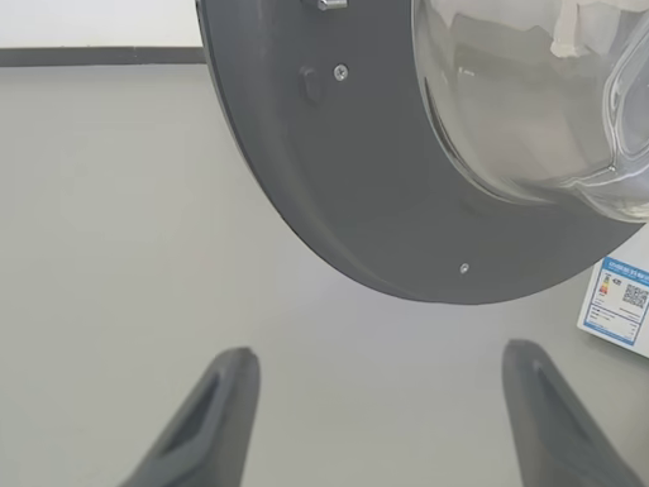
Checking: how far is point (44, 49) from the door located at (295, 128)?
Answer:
1462 millimetres
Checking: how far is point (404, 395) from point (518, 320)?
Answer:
194 millimetres
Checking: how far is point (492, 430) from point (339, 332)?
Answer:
222 millimetres
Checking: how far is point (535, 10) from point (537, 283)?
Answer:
234 millimetres
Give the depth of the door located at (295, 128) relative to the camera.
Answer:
284 millimetres
